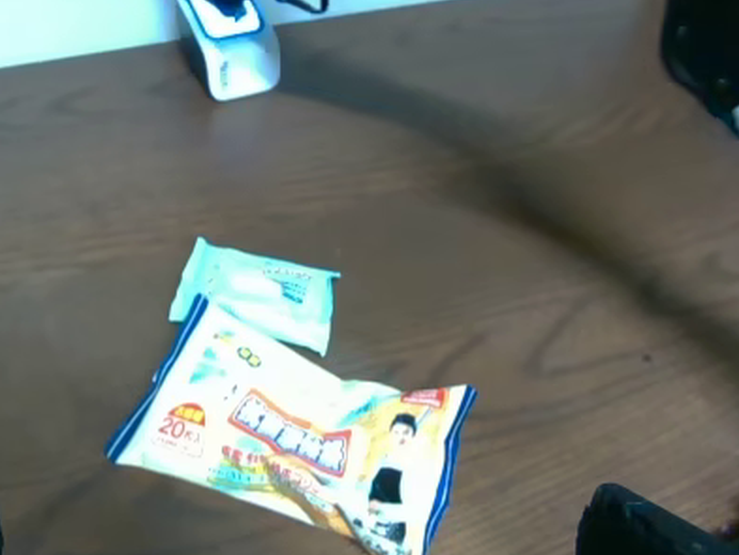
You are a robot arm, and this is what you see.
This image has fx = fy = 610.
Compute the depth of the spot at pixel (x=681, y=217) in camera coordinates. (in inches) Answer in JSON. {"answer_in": 26.4}
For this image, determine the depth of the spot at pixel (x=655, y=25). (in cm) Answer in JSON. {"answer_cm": 95.9}
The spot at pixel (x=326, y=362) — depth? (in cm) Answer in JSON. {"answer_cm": 47.7}
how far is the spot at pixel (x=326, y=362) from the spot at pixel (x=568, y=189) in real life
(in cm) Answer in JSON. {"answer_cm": 34.4}
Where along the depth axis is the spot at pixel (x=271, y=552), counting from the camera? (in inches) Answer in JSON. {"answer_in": 14.9}
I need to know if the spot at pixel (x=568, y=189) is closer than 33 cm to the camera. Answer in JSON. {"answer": false}
